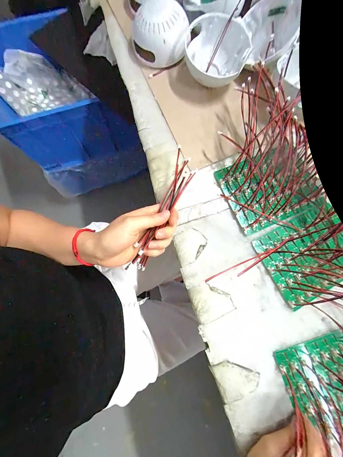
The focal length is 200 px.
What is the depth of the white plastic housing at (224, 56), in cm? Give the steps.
Edge pixels: (218, 12), (218, 87)
Actual size ≈ 13.6 cm
Size in the image = 87 − 12 = 75 px
Distance from the camera = focal length × actual size ÷ size in the image = 200 × 13.6 ÷ 75 = 36.3 cm
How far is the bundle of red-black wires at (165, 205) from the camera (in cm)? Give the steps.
Edge pixels: (187, 159), (140, 269)
Actual size ≈ 18.8 cm
Size in the image = √((187 − 140)² + (269 − 159)²) = 120 px
Distance from the camera = focal length × actual size ÷ size in the image = 200 × 18.8 ÷ 120 = 31.3 cm
